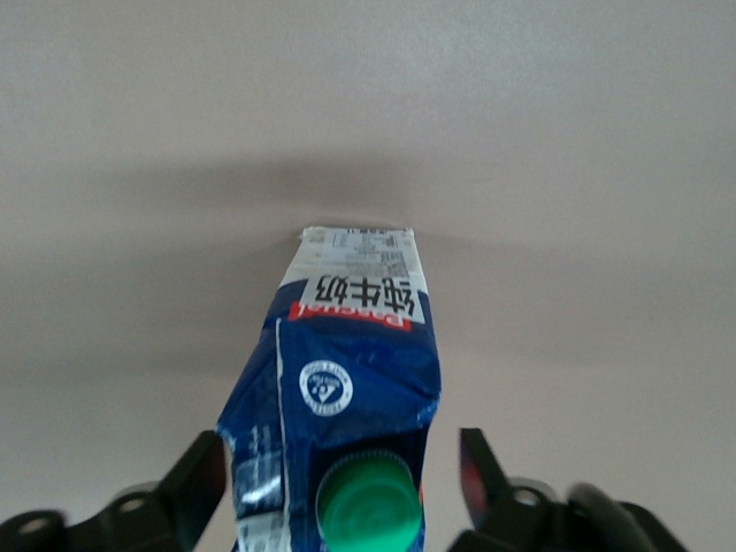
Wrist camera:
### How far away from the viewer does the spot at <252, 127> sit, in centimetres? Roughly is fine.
28 centimetres.

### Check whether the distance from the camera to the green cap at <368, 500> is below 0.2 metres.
Yes.

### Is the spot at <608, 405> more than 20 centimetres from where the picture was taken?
Yes.

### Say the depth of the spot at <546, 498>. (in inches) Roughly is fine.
4 inches.

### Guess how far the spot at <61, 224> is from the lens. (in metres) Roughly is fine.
0.31 metres.

